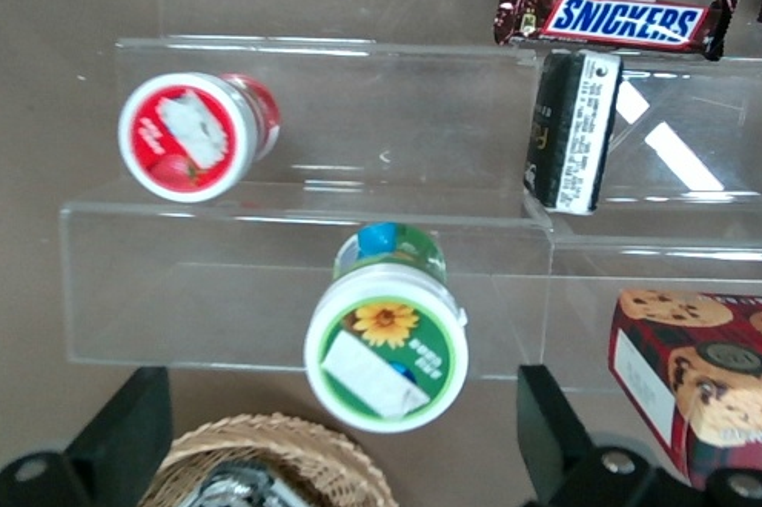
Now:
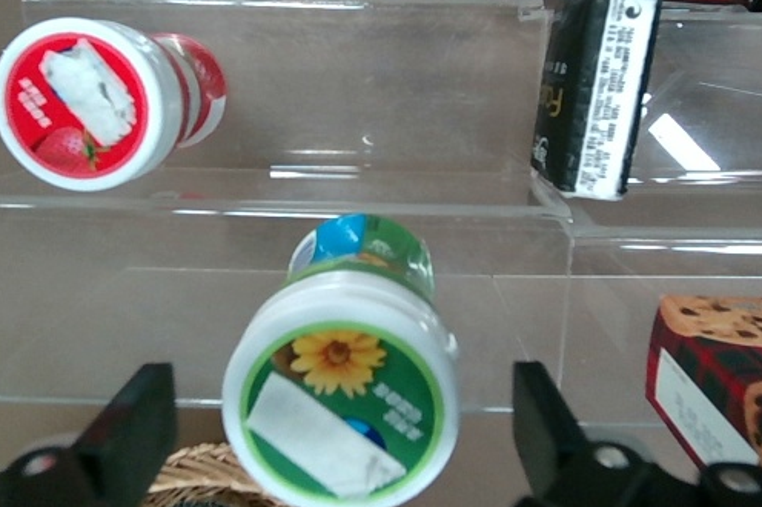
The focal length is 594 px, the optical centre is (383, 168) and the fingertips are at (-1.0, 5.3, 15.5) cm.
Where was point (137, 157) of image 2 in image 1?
[227, 177]
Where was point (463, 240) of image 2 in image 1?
[468, 244]
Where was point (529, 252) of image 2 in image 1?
[520, 255]
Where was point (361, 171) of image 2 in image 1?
[386, 187]
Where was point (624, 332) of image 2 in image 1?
[595, 320]
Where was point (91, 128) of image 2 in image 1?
[193, 155]
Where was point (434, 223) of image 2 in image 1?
[445, 230]
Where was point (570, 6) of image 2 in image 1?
[555, 63]
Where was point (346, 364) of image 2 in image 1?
[391, 325]
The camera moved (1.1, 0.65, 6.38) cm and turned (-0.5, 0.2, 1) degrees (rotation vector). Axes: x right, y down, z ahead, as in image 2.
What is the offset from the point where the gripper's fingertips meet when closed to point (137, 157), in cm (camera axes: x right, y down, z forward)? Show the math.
Match in image 1: (227, 177)
Lens distortion: small
Corrected for the turn = (227, 177) rotated by (0.5, -0.2, -1) degrees = (225, 175)
Disparity in x = 225 - 137 = 88 px
Pixels from centre = 225 - 383 = -158 px
Depth = (focal length * move right - pixels from centre * move ahead) / disparity = (594 * 1.1 - (-158) * 6.38) / 88 = (653.4 - (-1008.04)) / 88 = 1661.44 / 88 = 18.9 cm
Right of the camera = (x - centre x) * depth / focal length = (137 - 383) * 18.9 / 594 = -7.8 cm
Down from the camera = (y - centre y) * depth / focal length = (157 - 168) * 18.9 / 594 = -0.3 cm
Offset = (right, down, depth) - fingertips = (-7.8, -0.3, 18.9) - (-1.0, 5.3, 15.5) = (-6.8, -5.6, 3.4) cm
Between the fingers? no
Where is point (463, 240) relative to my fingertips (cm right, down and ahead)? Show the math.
Match in image 1: (468, 244)
Lens distortion: small
Corrected for the turn = (468, 244) rotated by (0.5, -0.2, -1) degrees = (467, 237)
Disparity in x = 467 - 463 = 4 px, too small to triangulate
Depth: about 21.5 cm
Right of the camera = (x - centre x) * depth / focal length = (463 - 383) * 21.5 / 594 = 2.9 cm
Down from the camera = (y - centre y) * depth / focal length = (240 - 168) * 21.5 / 594 = 2.6 cm
Offset = (right, down, depth) - fingertips = (2.9, 2.6, 21.5) - (-1.0, 5.3, 15.5) = (3.9, -2.7, 6.0) cm
Between the fingers? no
